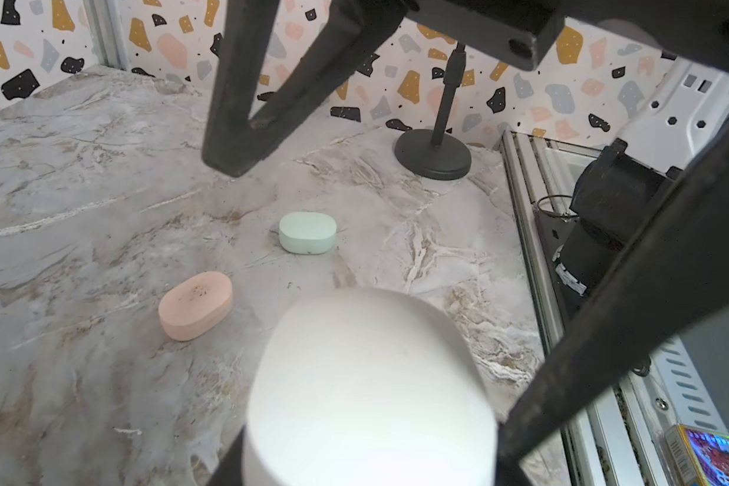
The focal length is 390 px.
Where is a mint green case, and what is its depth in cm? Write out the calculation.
Location: (308, 232)
Opposite edges: (277, 231), (336, 234)
Apparent span = √((336 - 277)² + (234 - 231)²) = 59 px
True span ≈ 6.0 cm
Distance from the camera = focal length × true span / apparent span = 390 × 6.0 / 59 = 39.7 cm
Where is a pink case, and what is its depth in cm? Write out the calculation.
Location: (196, 306)
Opposite edges: (182, 283), (211, 327)
Apparent span = √((211 - 182)² + (327 - 283)²) = 53 px
True span ≈ 4.3 cm
Distance from the camera = focal length × true span / apparent span = 390 × 4.3 / 53 = 31.6 cm
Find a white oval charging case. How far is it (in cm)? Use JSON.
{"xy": [370, 406], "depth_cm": 6.3}
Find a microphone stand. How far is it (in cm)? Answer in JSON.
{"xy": [435, 154], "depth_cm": 57.6}
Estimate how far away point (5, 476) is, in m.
0.240
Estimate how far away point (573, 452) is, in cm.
30.8
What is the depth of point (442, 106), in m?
0.546
